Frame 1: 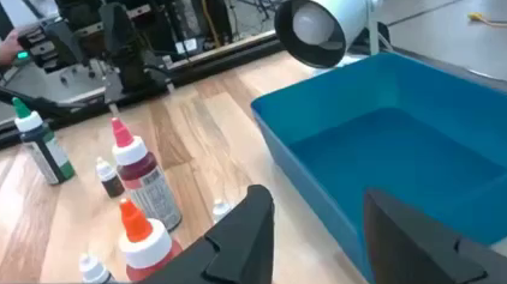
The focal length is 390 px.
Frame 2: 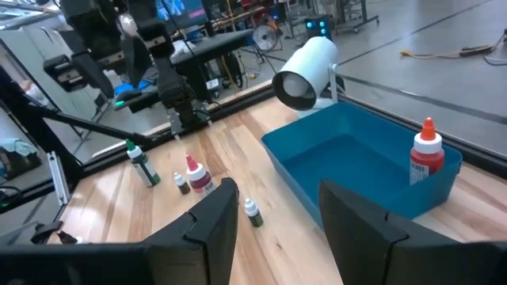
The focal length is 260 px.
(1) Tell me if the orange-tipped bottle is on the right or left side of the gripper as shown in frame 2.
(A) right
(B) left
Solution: A
